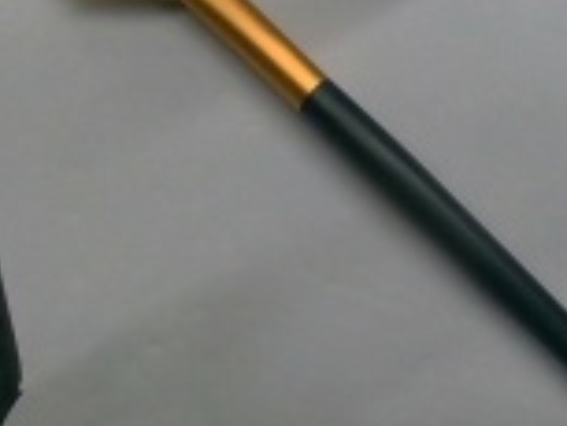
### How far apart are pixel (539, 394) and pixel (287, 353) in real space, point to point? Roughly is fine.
About 0.04 meters apart.

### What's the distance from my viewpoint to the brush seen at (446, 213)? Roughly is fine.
Maybe 0.14 meters.

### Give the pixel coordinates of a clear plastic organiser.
This photo doesn't show any clear plastic organiser.

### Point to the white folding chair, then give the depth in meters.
I don't see a white folding chair.

